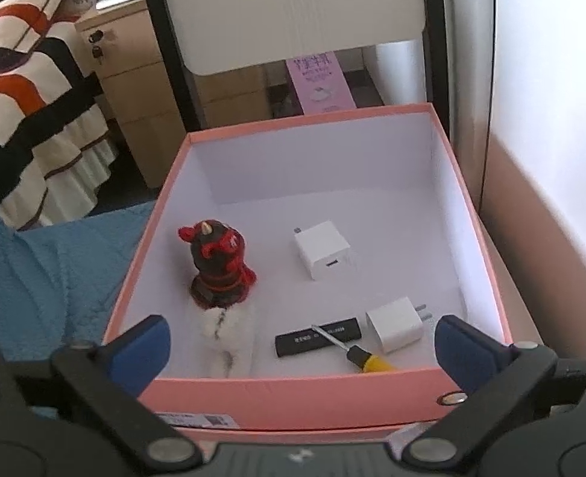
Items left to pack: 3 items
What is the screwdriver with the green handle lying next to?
Its handle is yellow, not green; it lies by a black bar and a white adapter.

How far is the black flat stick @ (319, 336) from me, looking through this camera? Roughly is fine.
roughly 425 mm

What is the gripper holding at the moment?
Nothing; its jaws are open.

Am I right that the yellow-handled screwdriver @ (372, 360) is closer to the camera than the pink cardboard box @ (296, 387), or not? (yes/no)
no

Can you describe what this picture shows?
An open gripper faces a pink-edged white box holding a red and black plush toy, a fluffy pale item, two white adapters, a black bar and a screwdriver, with a bed and drawers nearby.

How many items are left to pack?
3 items

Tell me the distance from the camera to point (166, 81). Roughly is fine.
roughly 1066 mm

